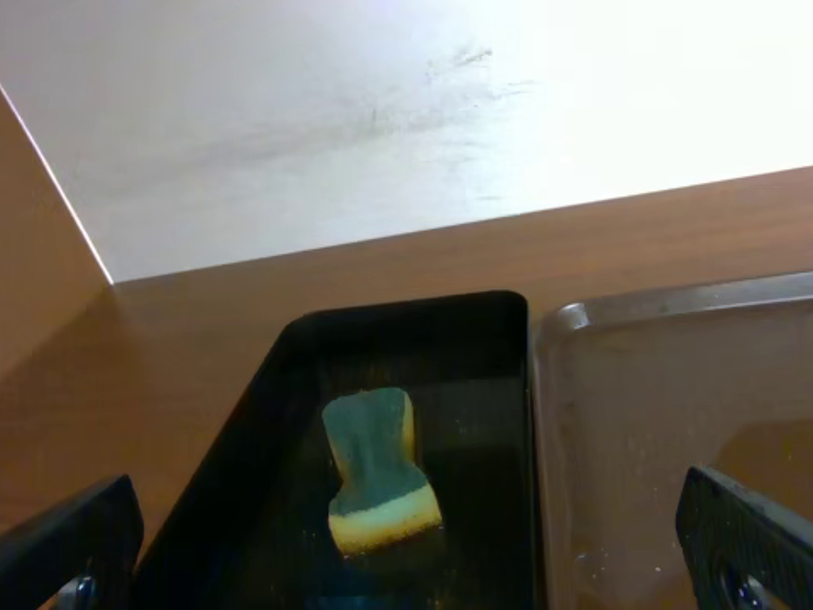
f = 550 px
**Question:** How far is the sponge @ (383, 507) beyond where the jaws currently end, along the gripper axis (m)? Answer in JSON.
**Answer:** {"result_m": 0.142}

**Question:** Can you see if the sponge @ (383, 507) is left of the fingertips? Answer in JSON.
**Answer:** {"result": true}

